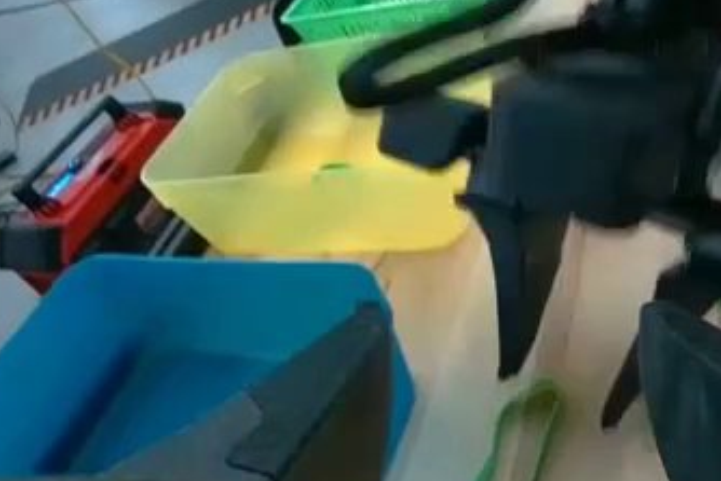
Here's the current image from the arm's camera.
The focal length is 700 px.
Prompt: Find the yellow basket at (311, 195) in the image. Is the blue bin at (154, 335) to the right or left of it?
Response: Left

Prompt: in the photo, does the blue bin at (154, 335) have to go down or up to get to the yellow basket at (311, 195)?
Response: Up

